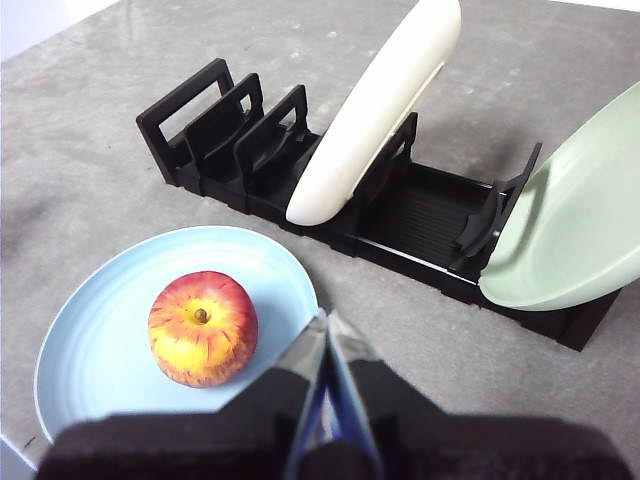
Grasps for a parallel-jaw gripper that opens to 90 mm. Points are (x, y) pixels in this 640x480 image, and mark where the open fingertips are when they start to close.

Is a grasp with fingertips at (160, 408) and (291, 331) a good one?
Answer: No

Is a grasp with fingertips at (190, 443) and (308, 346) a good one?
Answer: No

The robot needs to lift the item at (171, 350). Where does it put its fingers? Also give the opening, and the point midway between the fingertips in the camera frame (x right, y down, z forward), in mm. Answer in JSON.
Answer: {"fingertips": [[144, 374], [266, 298]], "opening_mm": 90, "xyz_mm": [-79, 64, 300]}

